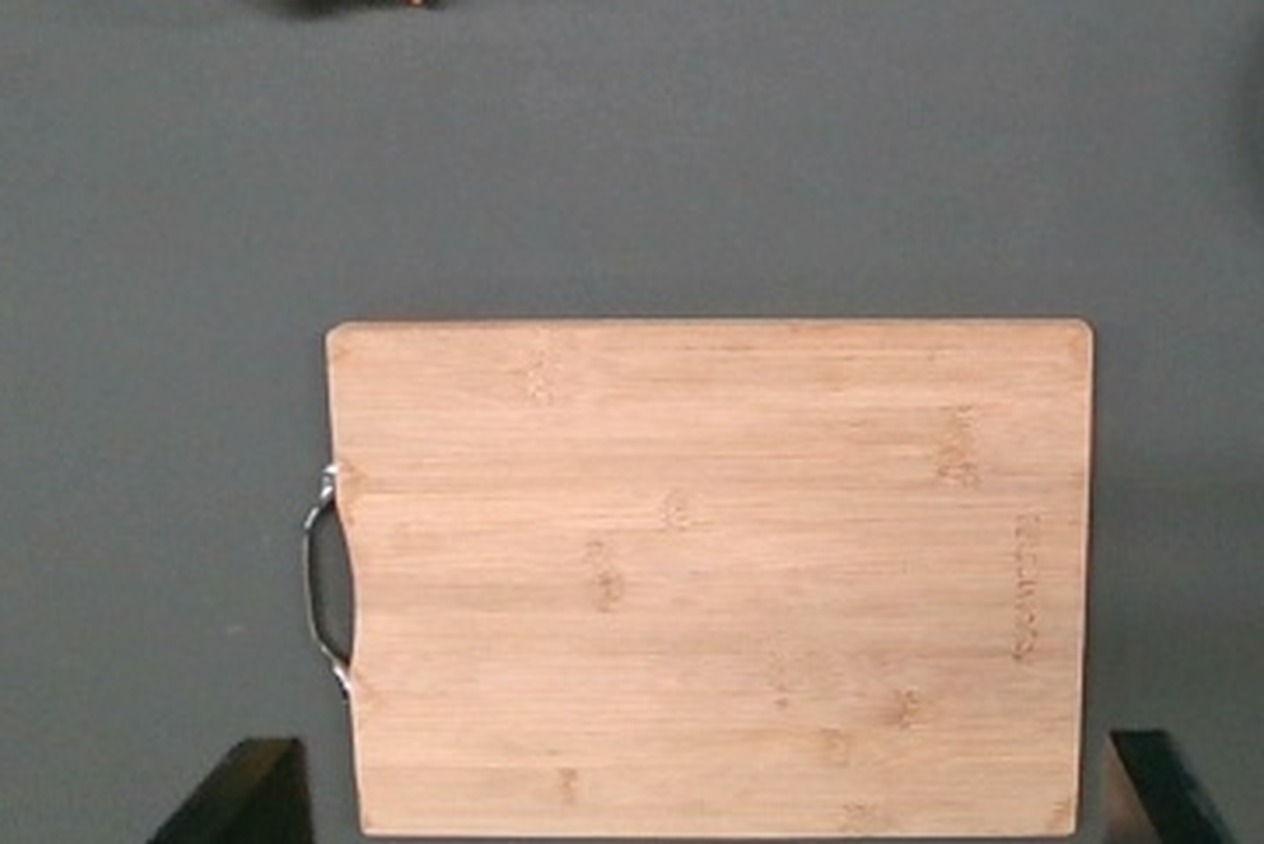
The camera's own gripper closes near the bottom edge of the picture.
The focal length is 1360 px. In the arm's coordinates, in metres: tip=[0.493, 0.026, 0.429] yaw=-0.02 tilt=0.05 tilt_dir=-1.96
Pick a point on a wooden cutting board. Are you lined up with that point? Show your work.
Wooden cutting board: pixel (719, 558)
Spot straight below the gripper: (794, 317)
Offset right in the picture ≈ -0.036 m
Offset up in the picture ≈ -0.108 m
Picture right, in the arm's axes = (cos(yaw), sin(yaw)) = (cos(-0.02), sin(-0.02)) = (1.000, -0.020)
Picture up, in the arm's axes = (-sin(yaw), cos(yaw)) = (0.020, 1.000)
Move = offset right × picture right + offset up × picture up = -0.036 × (1.000, -0.020) + (-0.108) × (0.020, 1.000) = (-0.038, -0.107) m
Goal = tip + move = (0.493, 0.026) + (-0.038, -0.107) = (0.455, -0.081) m
Length of the move = √((-0.038)² + (-0.107)²) = 0.114 m
Lined up (within 0.02 m)? 0.114 ≥ 0.02, so no
